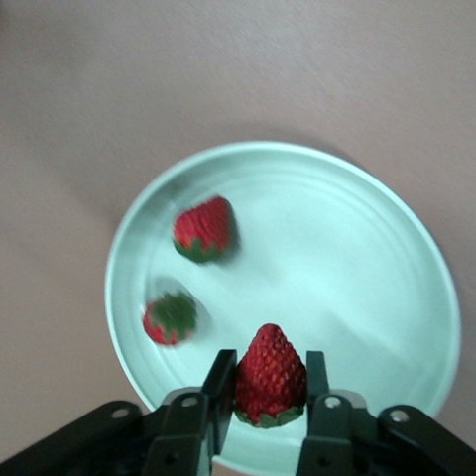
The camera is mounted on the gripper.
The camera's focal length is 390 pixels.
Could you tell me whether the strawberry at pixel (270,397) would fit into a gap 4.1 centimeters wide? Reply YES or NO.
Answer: YES
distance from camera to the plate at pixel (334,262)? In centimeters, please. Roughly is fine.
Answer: approx. 22 centimeters
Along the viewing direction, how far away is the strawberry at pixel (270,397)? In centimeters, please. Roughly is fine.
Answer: approx. 14 centimeters
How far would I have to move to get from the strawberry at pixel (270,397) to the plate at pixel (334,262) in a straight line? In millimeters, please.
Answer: approx. 98 millimeters
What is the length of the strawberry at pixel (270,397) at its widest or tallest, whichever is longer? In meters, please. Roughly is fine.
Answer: approx. 0.04 meters
